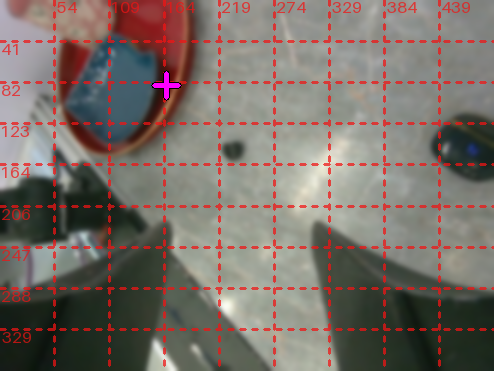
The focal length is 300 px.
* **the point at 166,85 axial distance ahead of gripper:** 30.0 centimetres
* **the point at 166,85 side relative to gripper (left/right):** left
